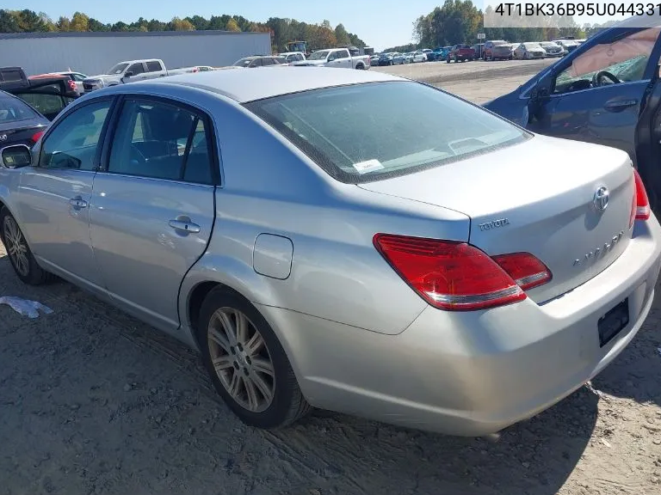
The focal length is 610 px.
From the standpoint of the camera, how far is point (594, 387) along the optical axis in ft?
10.1

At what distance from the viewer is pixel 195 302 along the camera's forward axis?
2.99 m

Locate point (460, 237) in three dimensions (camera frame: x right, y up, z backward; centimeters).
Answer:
(43, 3, -202)

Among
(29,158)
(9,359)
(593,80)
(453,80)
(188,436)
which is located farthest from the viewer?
(453,80)

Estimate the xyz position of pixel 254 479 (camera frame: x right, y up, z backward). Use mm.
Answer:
(-327, -999, -2580)

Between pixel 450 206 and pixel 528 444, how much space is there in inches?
49.4

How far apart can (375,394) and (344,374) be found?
0.46ft

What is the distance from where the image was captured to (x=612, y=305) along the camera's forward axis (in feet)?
7.75

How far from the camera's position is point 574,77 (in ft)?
18.9

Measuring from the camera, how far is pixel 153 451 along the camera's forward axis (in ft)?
9.18

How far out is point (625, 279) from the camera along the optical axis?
247 cm

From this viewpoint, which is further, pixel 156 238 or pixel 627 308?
pixel 156 238

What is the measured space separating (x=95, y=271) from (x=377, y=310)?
2248mm

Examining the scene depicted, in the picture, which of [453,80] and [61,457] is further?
[453,80]

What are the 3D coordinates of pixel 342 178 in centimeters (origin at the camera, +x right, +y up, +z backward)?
(5, 27, -240)

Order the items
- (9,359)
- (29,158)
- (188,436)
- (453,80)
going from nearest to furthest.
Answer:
(188,436) → (9,359) → (29,158) → (453,80)

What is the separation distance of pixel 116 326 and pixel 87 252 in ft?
2.12

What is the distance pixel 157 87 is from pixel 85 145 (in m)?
0.79

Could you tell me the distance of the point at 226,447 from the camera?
9.20 ft

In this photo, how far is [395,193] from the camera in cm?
226

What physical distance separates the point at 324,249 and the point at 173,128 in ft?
4.38

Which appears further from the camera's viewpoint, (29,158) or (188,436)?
(29,158)

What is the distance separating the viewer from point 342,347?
7.44 feet
